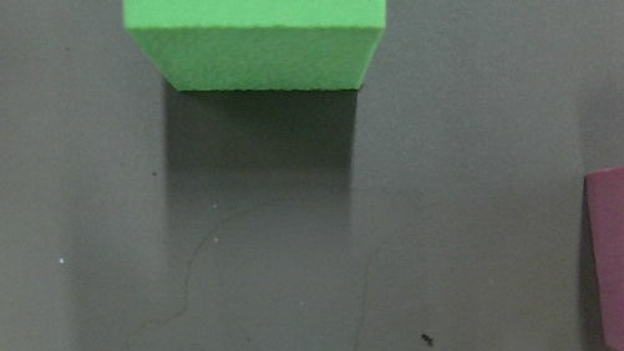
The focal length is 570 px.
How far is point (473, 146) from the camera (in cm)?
19.3
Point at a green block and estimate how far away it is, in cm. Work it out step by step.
Position in the image: (252, 21)
Endpoints: (125, 26), (385, 26)
Size in the image = 385 - 125 = 260 px
Real size ~ 5.9 cm
Depth = focal length * real size / size in the image = 570 * 5.9 / 260 = 12.9 cm
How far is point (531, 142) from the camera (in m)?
0.193
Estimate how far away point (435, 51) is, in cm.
19.1
